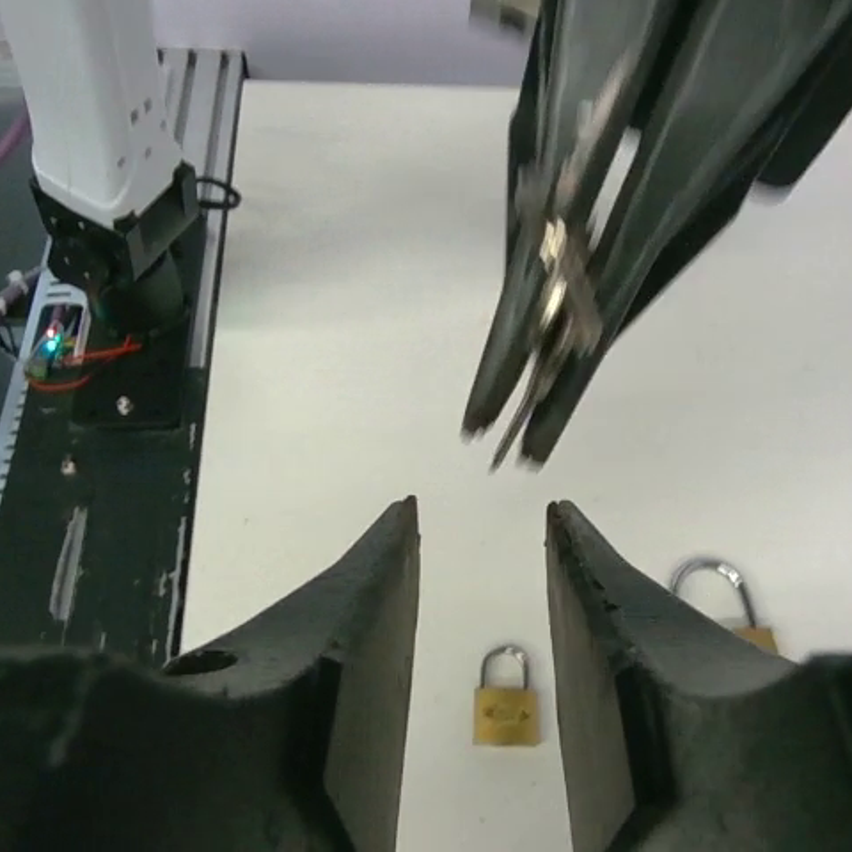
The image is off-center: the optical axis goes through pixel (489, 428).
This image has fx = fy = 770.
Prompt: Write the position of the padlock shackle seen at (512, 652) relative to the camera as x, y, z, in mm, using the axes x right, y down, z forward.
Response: 14, 137, 471

